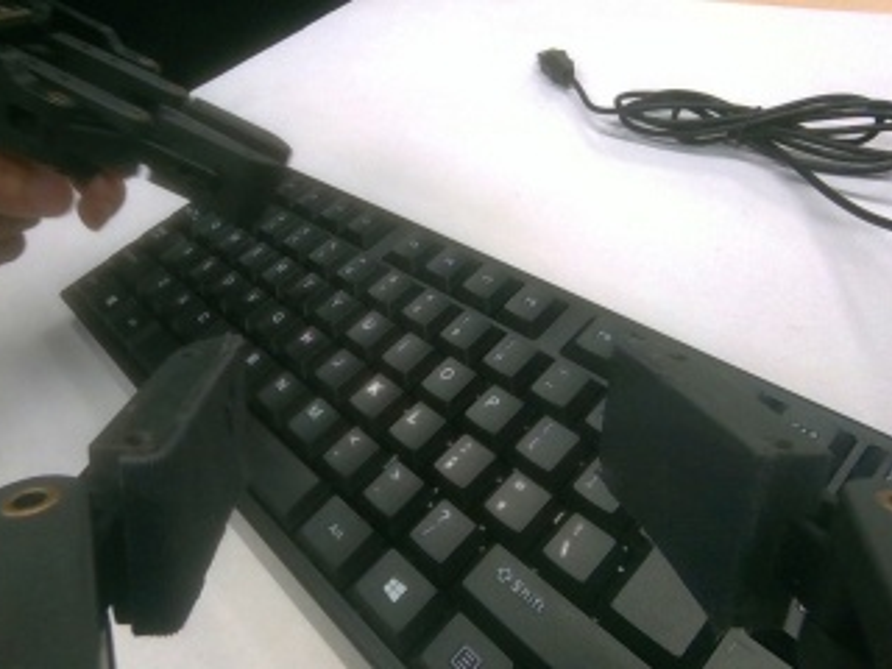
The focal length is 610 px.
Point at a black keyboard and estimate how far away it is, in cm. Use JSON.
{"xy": [433, 508], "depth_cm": 16.4}
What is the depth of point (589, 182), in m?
0.280
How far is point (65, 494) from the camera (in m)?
0.065
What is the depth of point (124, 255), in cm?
29.3
